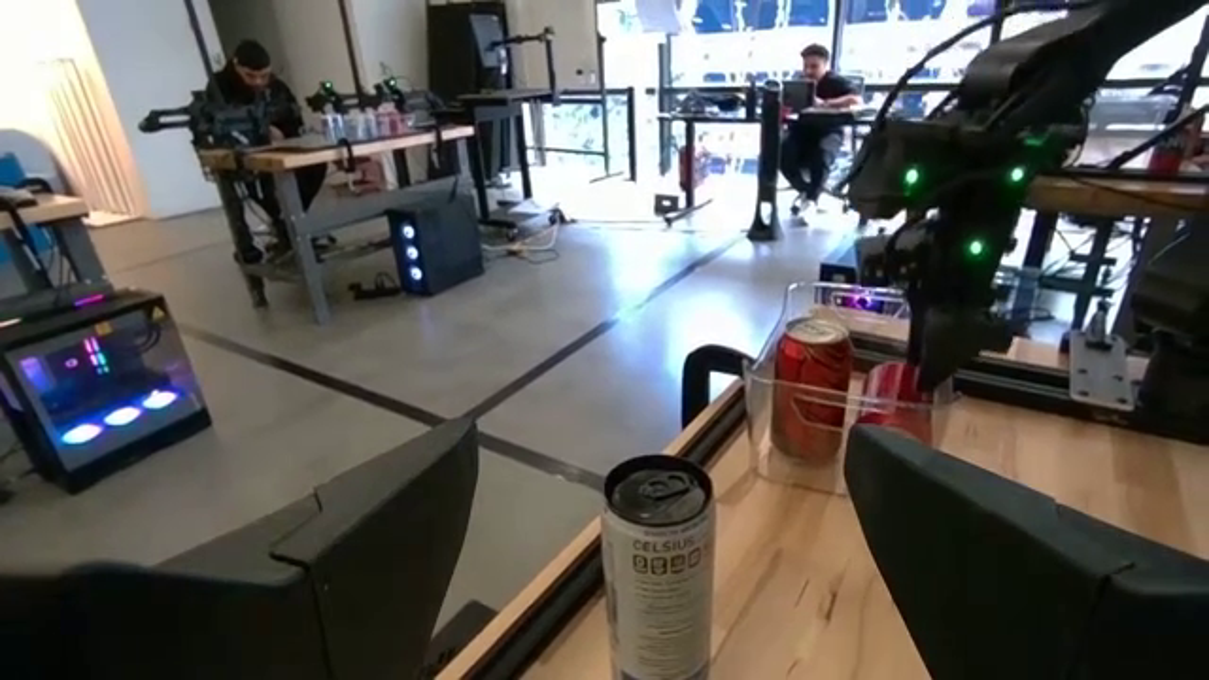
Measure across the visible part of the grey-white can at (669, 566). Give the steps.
Physical size ≈ 5.4 cm
Endpoints: (603, 566), (713, 566)
Size in the image = 713 - 603 = 110 px
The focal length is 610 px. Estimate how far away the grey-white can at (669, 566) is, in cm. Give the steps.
Distance from the camera = focal length * physical size / size in the image = 610 * 5.4 / 110 = 29.9 cm
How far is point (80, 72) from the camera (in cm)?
437.0
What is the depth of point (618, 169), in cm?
513.4
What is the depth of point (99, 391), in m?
2.039
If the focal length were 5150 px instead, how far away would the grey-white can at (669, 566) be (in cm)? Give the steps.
Distance from the camera = focal length * physical size / size in the image = 5150 * 5.4 / 110 = 252.8 cm
